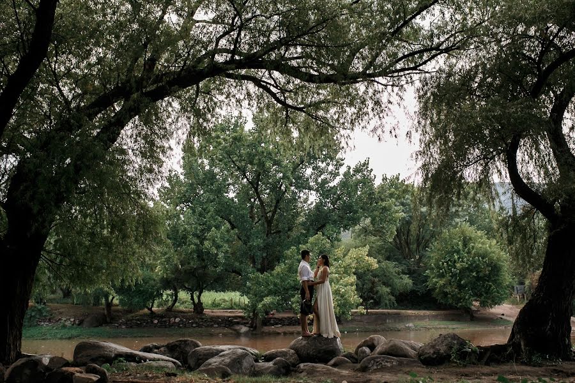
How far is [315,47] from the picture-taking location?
962 centimetres

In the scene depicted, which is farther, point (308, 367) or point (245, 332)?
point (245, 332)

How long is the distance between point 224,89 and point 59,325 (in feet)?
61.5

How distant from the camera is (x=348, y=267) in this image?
74.2 ft

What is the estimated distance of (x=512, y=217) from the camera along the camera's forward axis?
1172cm

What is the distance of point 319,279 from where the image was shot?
35.0 feet

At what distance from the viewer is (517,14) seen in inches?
372

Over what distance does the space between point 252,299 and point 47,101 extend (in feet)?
47.0

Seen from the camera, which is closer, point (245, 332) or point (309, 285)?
point (309, 285)

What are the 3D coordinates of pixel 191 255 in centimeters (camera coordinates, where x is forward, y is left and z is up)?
(2406, 451, -298)

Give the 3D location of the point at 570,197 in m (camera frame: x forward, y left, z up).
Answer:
(9.51, -5.24, -0.11)

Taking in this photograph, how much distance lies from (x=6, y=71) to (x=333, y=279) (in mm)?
15432

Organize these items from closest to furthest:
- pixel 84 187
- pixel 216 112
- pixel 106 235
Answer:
pixel 84 187
pixel 106 235
pixel 216 112

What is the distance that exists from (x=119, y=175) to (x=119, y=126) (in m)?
1.13

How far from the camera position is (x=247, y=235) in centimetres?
2527

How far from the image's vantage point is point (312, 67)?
32.6ft

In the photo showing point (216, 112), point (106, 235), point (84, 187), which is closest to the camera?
point (84, 187)

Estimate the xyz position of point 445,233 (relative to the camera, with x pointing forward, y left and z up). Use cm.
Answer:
(3059, -944, -254)

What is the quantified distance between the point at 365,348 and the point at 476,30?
22.5 ft

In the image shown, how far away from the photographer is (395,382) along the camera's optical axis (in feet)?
24.3

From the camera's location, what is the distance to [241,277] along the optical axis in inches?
1016

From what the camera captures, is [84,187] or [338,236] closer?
[84,187]

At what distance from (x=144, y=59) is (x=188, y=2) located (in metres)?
1.27
